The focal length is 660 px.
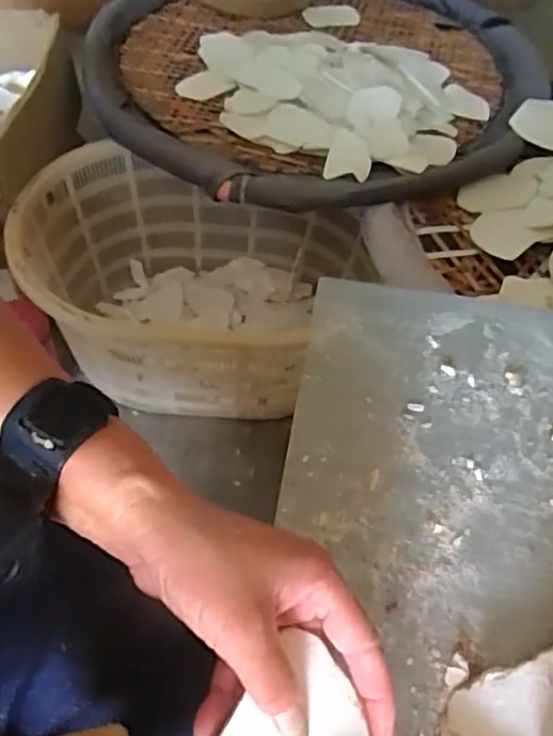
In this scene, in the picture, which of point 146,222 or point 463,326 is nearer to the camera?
point 463,326

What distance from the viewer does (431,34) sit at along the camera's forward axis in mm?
1422

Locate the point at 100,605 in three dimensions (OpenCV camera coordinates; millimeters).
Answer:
(-102, 138, 390)

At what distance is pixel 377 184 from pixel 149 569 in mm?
843

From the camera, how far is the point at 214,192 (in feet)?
3.37

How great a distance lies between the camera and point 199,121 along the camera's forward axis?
117.3cm

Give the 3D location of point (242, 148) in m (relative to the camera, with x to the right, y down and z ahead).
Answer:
(-0.056, -0.369, 1.098)

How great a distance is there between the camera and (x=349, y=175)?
1019mm

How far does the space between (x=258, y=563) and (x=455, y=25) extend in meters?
1.50

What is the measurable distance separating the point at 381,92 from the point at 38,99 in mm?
698

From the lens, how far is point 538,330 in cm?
50.1

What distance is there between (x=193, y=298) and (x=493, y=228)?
54.4 centimetres

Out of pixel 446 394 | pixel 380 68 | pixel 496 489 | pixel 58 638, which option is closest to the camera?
pixel 58 638

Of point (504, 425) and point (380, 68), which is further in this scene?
point (380, 68)

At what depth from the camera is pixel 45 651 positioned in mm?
383

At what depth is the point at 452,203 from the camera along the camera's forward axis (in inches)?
40.56

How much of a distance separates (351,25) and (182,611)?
1538 mm

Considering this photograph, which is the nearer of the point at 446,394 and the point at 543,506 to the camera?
the point at 543,506

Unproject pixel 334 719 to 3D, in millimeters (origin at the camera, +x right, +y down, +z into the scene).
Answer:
(26, 154, 294)

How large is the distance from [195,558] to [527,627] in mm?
207

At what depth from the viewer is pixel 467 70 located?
4.307ft

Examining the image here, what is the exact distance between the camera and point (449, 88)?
120.8 cm

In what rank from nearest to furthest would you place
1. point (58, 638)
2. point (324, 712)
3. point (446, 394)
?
point (324, 712) < point (58, 638) < point (446, 394)
